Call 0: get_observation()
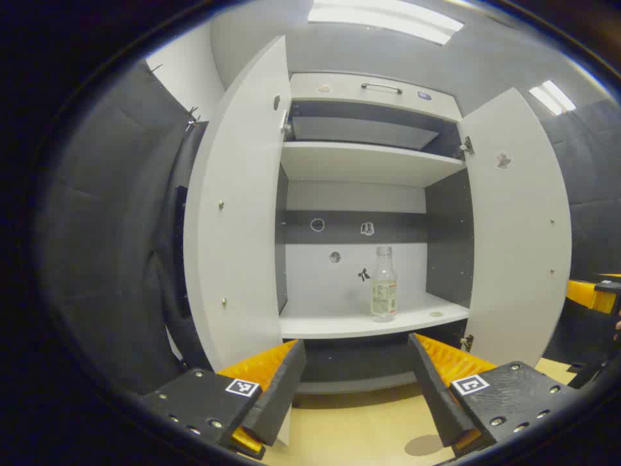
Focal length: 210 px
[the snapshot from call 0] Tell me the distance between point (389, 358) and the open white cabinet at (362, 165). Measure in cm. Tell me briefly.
Best guess: 68.4 centimetres.
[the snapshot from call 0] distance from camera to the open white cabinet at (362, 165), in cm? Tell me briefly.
52.2 centimetres, roughly.
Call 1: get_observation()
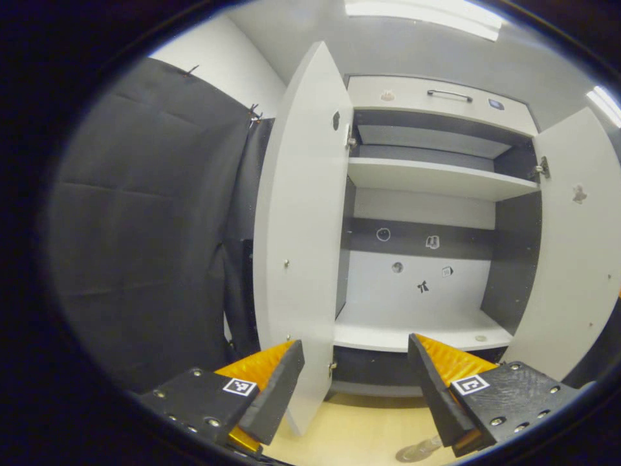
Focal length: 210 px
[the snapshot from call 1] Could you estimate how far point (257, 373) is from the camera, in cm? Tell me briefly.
Maybe 9.2 centimetres.
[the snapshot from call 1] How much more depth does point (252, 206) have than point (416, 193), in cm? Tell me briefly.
Looks like 41.4 centimetres.
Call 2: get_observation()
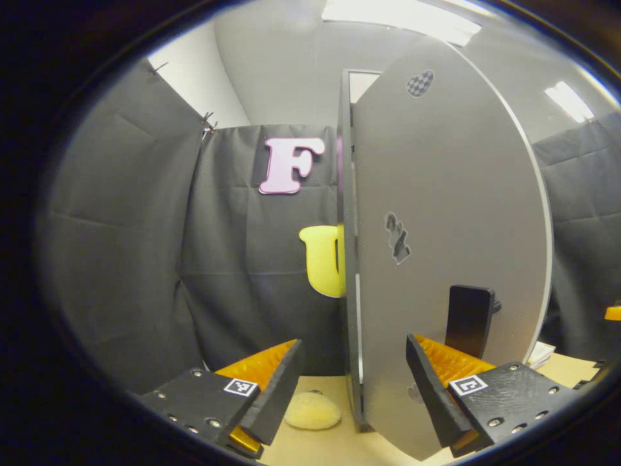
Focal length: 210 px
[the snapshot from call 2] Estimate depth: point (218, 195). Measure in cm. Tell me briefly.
Roughly 83.4 centimetres.
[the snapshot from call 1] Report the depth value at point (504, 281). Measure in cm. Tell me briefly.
Close to 38.8 centimetres.
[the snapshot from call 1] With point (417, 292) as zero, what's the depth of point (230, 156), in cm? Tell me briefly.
Point (230, 156) is farther by 33.8 centimetres.
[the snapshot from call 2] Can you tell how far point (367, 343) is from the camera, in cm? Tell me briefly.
It's about 27.4 centimetres away.
